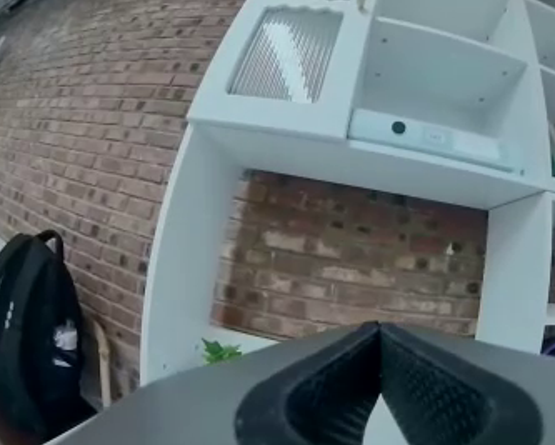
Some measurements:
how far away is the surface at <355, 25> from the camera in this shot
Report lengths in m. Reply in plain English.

Estimated at 0.407m.

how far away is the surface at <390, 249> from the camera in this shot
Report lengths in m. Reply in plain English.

Estimated at 0.656m.

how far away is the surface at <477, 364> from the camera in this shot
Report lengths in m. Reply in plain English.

Estimated at 0.056m.

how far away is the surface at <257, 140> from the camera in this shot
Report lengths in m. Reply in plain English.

Estimated at 0.493m.

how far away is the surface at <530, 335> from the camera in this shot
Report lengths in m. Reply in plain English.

Estimated at 0.293m.

